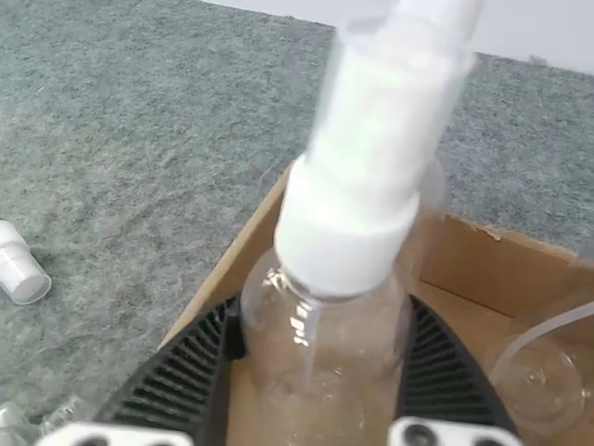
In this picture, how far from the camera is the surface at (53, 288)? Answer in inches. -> Roughly 8.3in.
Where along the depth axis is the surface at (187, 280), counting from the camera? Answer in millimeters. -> Looks like 214mm.
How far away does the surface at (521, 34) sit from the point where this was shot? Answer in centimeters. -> The camera is 33.6cm from the surface at (521, 34).
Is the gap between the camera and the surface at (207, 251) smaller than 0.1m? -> No.
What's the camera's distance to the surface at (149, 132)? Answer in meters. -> Approximately 0.275m.
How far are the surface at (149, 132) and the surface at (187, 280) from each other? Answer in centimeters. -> Around 11.5cm, point to point.
